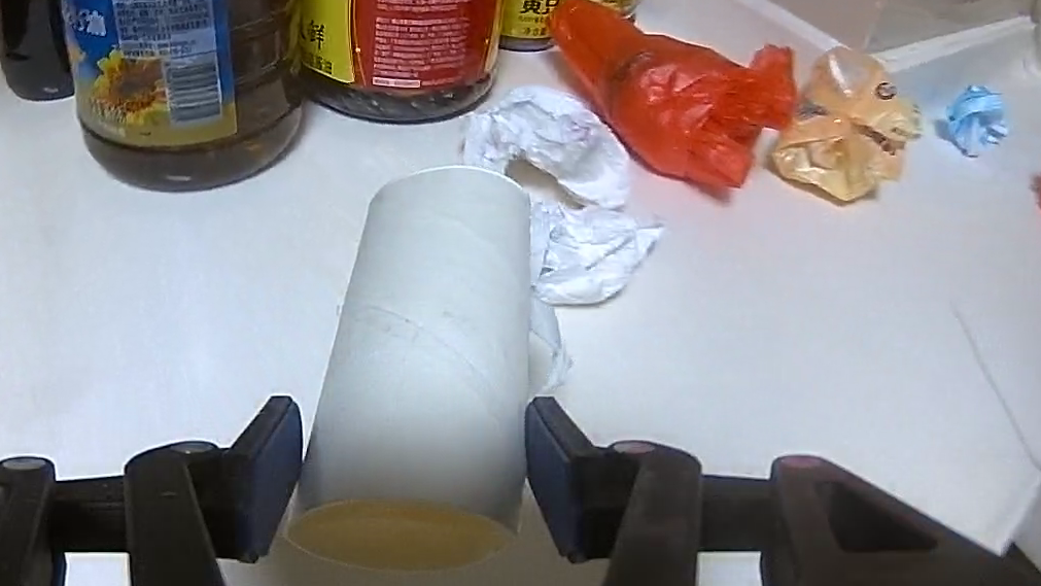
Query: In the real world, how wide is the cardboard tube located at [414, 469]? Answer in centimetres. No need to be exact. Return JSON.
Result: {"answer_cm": 4}
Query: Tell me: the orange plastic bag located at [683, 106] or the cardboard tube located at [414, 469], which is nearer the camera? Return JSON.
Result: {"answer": "cardboard tube"}
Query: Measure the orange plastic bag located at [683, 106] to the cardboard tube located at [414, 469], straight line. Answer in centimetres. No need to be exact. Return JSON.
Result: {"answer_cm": 28}
